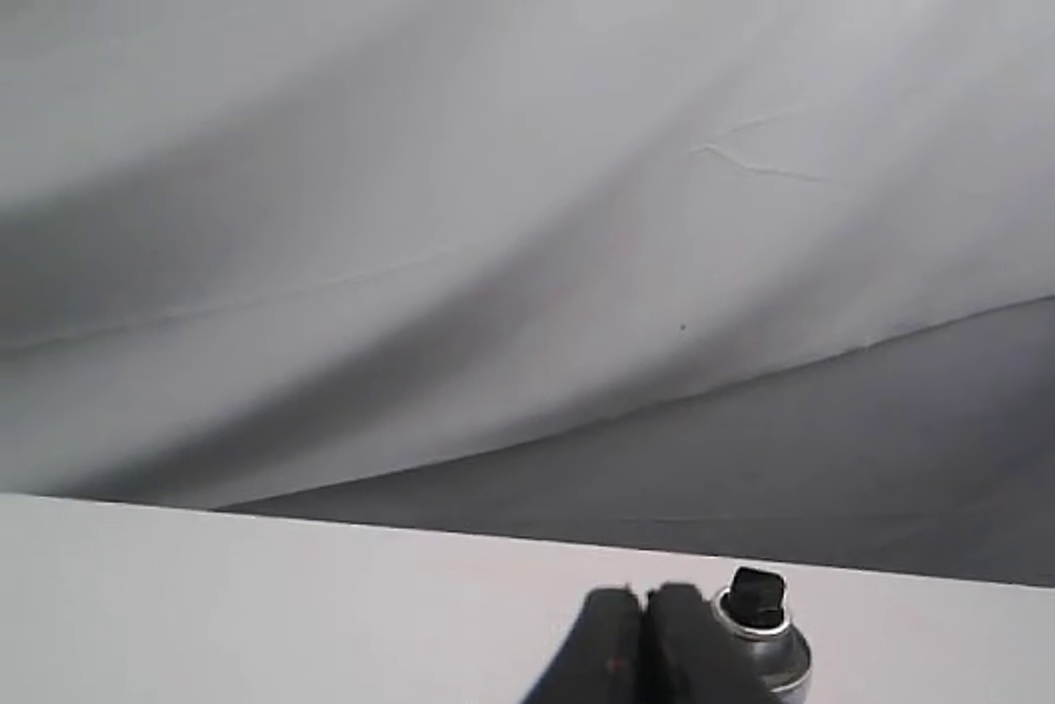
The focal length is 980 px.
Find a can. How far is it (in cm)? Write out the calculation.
Position in the image: (750, 607)
Edges: (734, 577), (809, 680)
Size in pixels = sqrt((809 - 734)^2 + (680 - 577)^2) = 127 px
Physical size: about 5.2 cm
Depth = focal length * physical size / size in pixels = 980 * 5.2 / 127 = 40.1 cm
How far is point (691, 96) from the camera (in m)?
0.796
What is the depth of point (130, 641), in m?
0.526
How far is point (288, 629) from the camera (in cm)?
55.4
